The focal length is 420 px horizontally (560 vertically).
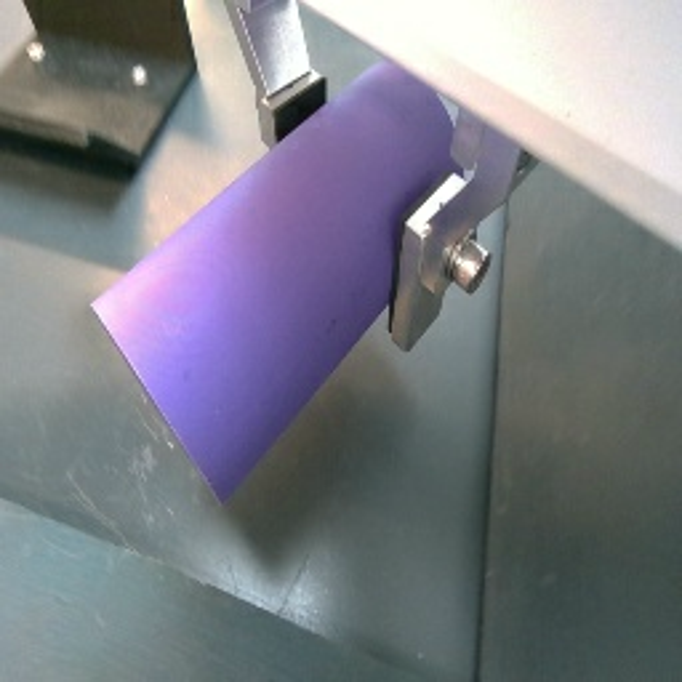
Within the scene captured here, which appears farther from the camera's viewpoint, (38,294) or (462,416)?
(38,294)

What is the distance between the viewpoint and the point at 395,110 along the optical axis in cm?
12.3

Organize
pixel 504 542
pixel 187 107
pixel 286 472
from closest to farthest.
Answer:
pixel 504 542 → pixel 286 472 → pixel 187 107

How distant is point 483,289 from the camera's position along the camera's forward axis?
204 millimetres

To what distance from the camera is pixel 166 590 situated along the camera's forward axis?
13.4 centimetres

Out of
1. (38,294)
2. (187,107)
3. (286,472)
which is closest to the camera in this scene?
(286,472)

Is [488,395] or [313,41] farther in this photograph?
[313,41]

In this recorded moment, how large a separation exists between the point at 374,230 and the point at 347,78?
0.195 metres

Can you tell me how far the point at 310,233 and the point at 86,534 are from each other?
0.127m

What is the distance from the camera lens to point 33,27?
0.989 ft

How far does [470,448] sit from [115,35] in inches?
11.45

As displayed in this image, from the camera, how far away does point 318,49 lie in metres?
0.290

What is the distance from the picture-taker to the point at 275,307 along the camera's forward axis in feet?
0.335

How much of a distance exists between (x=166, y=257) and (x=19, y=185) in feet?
0.653

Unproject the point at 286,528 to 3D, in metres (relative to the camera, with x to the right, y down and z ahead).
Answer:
(-0.018, 0.053, 0.157)

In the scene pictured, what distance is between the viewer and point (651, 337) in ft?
0.435

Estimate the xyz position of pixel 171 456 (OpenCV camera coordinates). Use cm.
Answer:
(-6.6, 3.6, 16.9)

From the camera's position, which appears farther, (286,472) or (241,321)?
(286,472)

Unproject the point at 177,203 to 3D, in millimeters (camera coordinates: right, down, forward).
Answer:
(-86, -57, 228)

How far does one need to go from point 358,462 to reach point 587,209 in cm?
12.6

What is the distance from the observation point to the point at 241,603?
134 mm

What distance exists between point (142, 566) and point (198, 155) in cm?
17.6

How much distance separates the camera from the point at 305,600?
0.147 m
